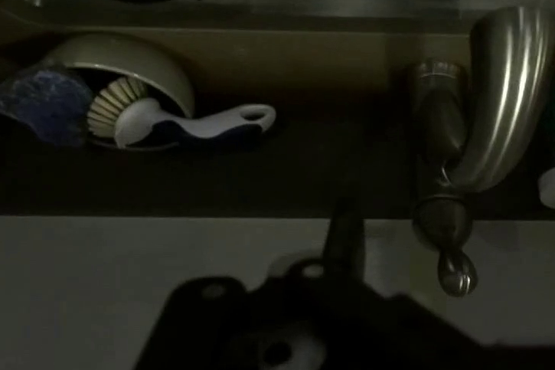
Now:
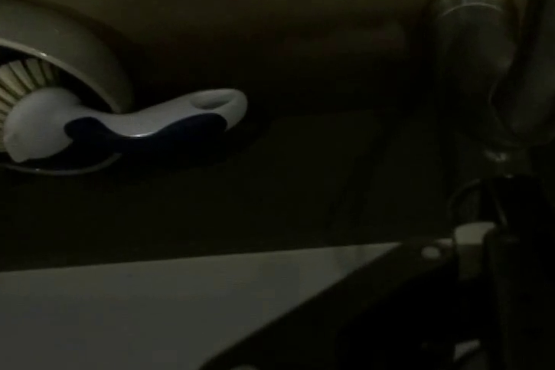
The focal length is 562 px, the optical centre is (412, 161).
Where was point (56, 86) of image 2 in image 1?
[148, 96]
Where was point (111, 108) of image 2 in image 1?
[184, 114]
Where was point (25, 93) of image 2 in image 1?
[129, 101]
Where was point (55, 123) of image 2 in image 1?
[147, 123]
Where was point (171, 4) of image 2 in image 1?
[234, 48]
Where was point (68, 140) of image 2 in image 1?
[149, 132]
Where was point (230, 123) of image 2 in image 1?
[264, 129]
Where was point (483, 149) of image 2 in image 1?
[435, 177]
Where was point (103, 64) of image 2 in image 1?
[181, 84]
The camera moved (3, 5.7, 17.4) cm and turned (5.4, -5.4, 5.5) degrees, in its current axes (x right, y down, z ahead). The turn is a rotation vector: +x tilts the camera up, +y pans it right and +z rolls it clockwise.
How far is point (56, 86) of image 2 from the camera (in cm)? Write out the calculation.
In image 1: (148, 96)
Lens distortion: small
Without the rotation = (148, 96) rotated by (-5.4, 5.4, -5.5) degrees = (209, 173)
Shift in x = 209 - 56 = 153 px
Pixels from centre = 209 - 412 = -203 px
Depth = (focal length * move right - pixels from centre * move ahead) / shift = (562 * 3 - (-203) * 17.4) / 153 = (1686 - (-3532.2)) / 153 = 5218.2 / 153 = 34.1 cm
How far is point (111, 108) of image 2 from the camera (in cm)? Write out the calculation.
In image 1: (184, 114)
Lens distortion: small
Without the rotation = (184, 114) rotated by (-5.4, 5.4, -5.5) degrees = (243, 187)
Shift in x = 243 - 111 = 132 px
Pixels from centre = 243 - 412 = -169 px
Depth = (focal length * move right - pixels from centre * move ahead) / shift = (562 * 3 - (-169) * 17.4) / 132 = (1686 - (-2940.6)) / 132 = 4626.6 / 132 = 35.1 cm
